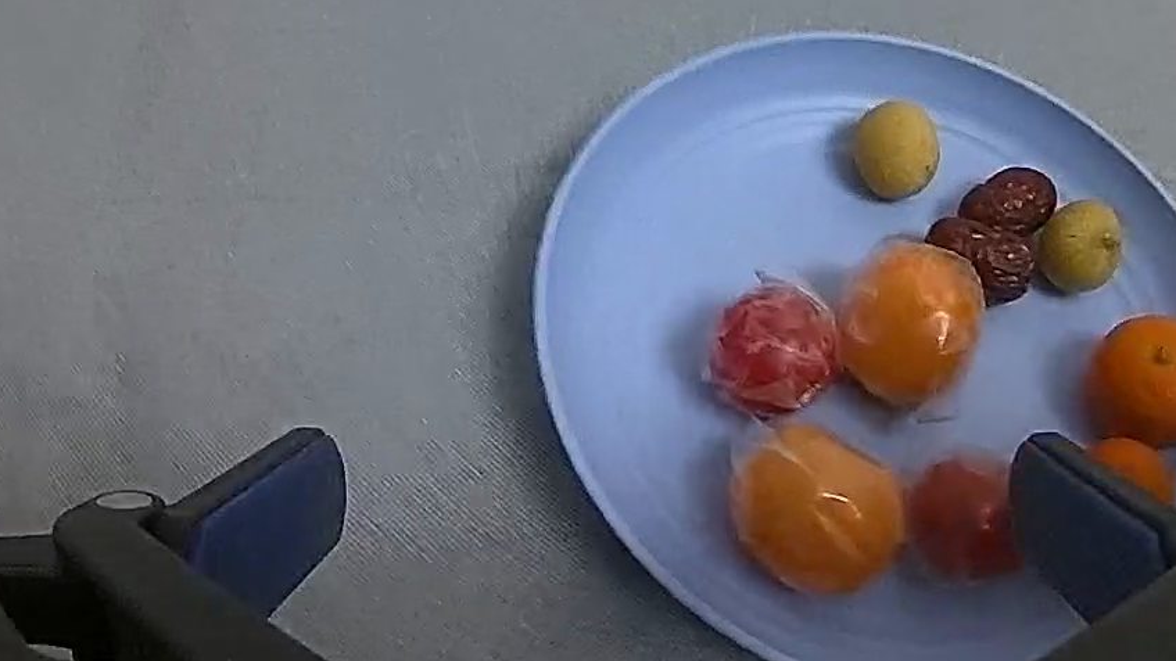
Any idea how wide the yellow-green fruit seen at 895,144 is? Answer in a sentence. Side to side, the width of the yellow-green fruit seen at 895,144 is about 2.6cm.
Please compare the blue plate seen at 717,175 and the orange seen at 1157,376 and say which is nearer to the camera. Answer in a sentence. Of the blue plate seen at 717,175 and the orange seen at 1157,376, nearest the camera position is the orange.
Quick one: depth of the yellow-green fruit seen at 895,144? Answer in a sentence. From where the picture was taken, the yellow-green fruit seen at 895,144 is about 29.5cm away.
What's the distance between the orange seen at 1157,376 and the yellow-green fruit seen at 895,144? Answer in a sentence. The direct distance between the orange seen at 1157,376 and the yellow-green fruit seen at 895,144 works out to 10.0cm.
